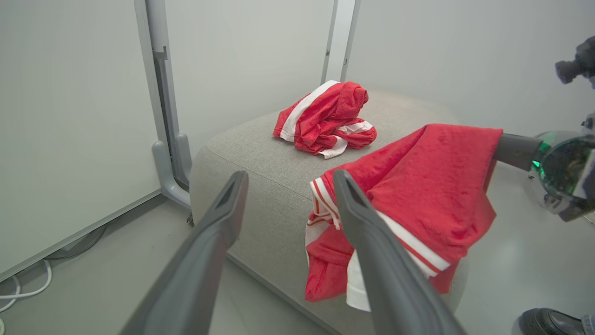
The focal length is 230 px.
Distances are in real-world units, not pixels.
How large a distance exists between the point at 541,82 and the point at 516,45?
20.0cm

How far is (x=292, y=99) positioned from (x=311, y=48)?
30.6 centimetres

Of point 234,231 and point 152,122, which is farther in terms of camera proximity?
point 152,122

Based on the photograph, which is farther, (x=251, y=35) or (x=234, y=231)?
(x=251, y=35)

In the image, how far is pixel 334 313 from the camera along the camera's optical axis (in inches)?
15.15

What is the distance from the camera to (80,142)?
512 millimetres

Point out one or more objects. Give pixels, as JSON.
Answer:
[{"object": "dark shoe", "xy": [548, 320]}]

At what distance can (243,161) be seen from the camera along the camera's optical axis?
0.45 meters

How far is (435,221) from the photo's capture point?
173 millimetres

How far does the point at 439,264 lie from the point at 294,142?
1.157ft

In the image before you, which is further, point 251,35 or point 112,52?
point 251,35

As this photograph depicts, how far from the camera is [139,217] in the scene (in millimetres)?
732

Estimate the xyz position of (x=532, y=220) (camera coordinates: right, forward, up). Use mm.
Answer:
(1008, 937, -264)

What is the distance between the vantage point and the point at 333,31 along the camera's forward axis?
1.41 m

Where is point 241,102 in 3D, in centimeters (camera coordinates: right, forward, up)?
(-23.6, 95.4, 23.8)

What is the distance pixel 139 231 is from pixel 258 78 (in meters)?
0.72

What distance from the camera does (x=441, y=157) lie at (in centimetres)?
19.3

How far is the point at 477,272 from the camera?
0.67 metres
